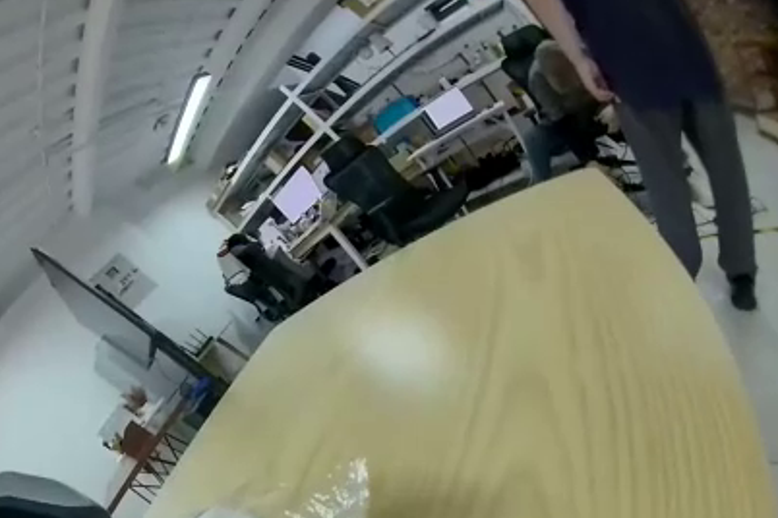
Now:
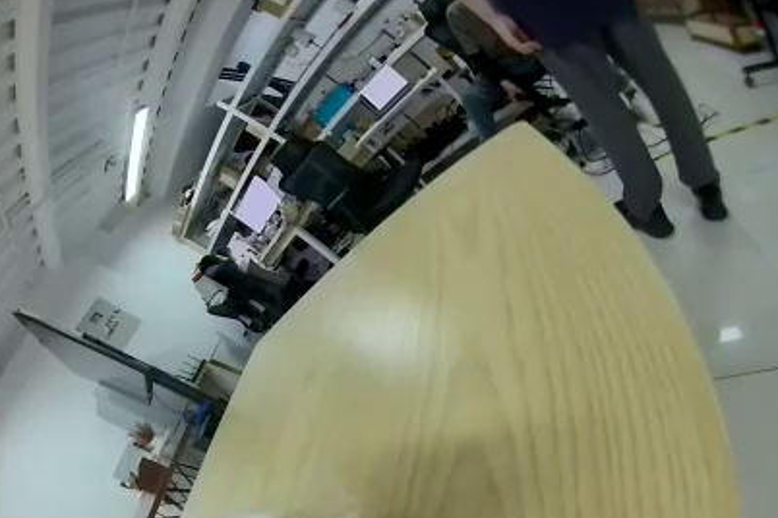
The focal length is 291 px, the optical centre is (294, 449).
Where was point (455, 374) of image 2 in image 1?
[501, 399]
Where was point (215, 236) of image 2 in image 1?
[249, 217]
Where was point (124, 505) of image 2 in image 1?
[103, 465]
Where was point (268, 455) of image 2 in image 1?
[271, 443]
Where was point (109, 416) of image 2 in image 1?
[105, 373]
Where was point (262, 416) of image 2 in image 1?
[269, 403]
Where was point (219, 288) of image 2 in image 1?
[242, 269]
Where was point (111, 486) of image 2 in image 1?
[93, 443]
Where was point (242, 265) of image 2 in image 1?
[270, 251]
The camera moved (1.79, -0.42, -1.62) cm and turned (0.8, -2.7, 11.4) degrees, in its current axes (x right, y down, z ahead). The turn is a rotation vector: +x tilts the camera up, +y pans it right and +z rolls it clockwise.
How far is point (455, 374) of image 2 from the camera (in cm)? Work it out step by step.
Same point in image 1: (501, 399)
Lens distortion: too large to triangulate
Depth by eye ≈ 13.7 cm
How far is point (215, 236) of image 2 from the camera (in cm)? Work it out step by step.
Same point in image 1: (249, 217)
Lens distortion: too large to triangulate
Depth by eye ≈ 321.2 cm
